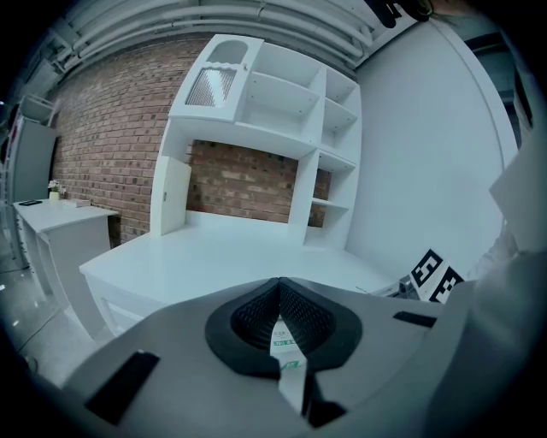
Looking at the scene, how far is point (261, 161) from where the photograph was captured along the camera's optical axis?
799mm

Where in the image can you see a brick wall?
(94, 145)

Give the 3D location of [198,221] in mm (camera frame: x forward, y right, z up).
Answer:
(683, -440, -22)

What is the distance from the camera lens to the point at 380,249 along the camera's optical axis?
0.73m

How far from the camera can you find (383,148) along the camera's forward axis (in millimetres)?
743

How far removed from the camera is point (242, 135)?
562 mm

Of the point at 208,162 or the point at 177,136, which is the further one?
the point at 208,162

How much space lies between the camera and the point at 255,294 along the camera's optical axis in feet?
0.24

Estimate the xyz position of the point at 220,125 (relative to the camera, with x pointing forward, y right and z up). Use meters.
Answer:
(0.470, -0.236, 0.403)

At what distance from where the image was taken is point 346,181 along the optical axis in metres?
0.71

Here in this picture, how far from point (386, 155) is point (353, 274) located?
0.91 m

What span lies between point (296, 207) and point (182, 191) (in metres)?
0.61

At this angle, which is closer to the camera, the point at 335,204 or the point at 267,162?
the point at 335,204

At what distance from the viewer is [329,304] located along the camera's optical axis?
0.200 ft

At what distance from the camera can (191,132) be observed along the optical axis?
53.4cm

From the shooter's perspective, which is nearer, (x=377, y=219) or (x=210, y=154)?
(x=210, y=154)

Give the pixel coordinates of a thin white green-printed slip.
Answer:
(285, 355)

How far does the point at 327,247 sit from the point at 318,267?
0.949 feet

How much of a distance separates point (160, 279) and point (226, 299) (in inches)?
11.19
